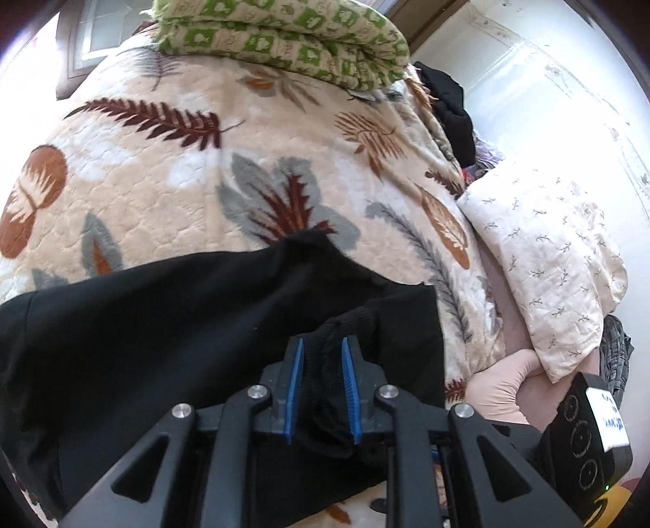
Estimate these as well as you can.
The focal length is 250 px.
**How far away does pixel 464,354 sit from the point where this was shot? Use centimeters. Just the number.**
29.4

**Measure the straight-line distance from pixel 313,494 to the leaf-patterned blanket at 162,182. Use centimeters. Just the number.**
26.9

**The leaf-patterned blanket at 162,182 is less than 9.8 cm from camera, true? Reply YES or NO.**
NO

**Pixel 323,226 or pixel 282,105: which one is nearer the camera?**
pixel 323,226

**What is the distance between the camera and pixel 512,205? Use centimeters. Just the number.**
33.1

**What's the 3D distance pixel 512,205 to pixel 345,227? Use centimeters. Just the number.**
33.1

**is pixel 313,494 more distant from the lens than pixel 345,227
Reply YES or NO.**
NO

